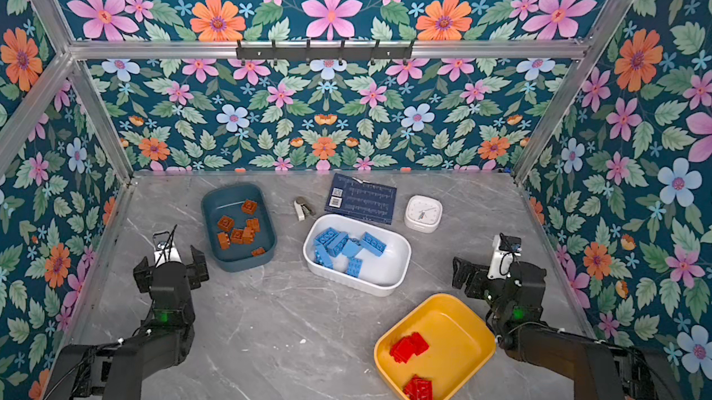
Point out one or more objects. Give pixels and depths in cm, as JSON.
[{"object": "dark blue printed card", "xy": [351, 196], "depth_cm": 115.1}, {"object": "small beige metal clip", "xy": [301, 204], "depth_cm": 112.2}]
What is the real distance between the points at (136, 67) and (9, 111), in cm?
30.1
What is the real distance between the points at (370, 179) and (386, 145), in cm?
10.6
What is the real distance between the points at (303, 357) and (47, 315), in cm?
57.6
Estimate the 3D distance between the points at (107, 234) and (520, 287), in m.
1.01
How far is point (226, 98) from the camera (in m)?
1.07
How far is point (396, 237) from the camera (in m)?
1.01
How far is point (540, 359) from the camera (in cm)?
61.7
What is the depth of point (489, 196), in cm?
117.2
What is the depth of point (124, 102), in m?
1.07
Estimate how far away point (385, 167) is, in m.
1.25
